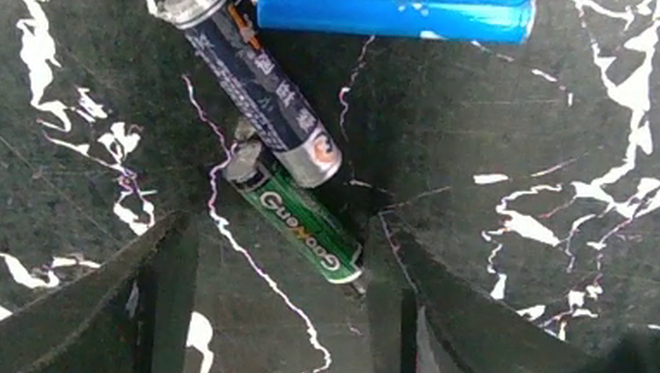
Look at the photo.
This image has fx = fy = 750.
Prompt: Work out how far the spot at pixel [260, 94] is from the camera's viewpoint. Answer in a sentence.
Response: The z-distance from the camera to the spot at pixel [260, 94] is 4.9 in.

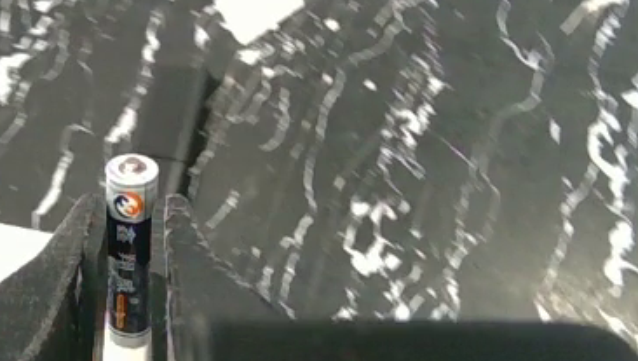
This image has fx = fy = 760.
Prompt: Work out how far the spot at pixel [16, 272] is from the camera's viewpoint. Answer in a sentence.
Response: The z-distance from the camera to the spot at pixel [16, 272] is 3.8 in.

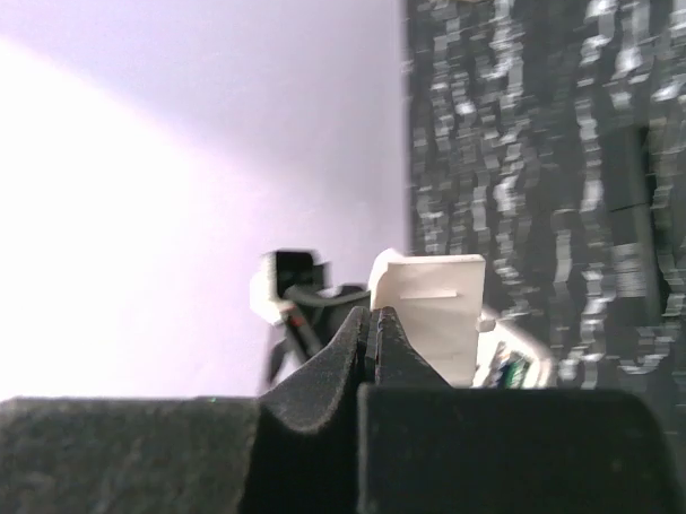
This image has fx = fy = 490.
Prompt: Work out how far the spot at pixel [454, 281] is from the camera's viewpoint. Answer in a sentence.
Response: The z-distance from the camera to the spot at pixel [454, 281] is 5.8 in.

